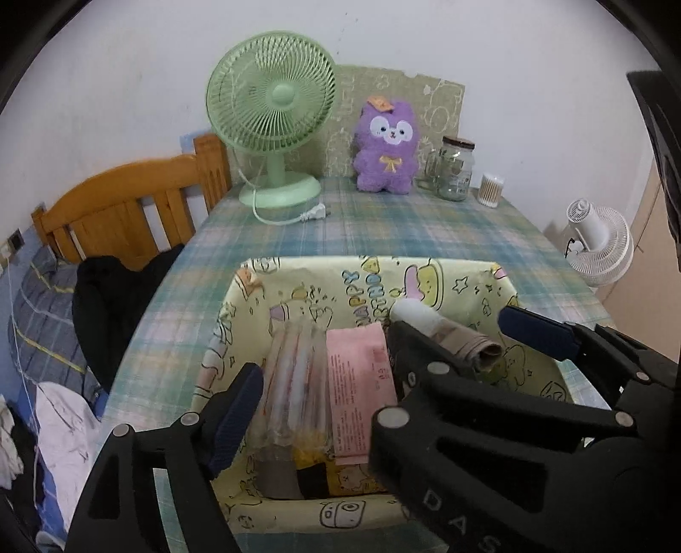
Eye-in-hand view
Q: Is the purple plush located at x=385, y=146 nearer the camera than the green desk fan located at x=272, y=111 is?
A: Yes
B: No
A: B
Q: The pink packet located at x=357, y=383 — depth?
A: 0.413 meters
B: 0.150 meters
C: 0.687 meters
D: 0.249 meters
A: B
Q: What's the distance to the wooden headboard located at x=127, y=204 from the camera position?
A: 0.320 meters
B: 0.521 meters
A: B
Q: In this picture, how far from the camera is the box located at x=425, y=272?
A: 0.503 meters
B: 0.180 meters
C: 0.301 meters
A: B
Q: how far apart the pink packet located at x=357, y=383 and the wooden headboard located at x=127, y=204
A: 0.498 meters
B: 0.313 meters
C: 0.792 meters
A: C
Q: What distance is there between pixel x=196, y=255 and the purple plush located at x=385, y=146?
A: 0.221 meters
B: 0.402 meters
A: B
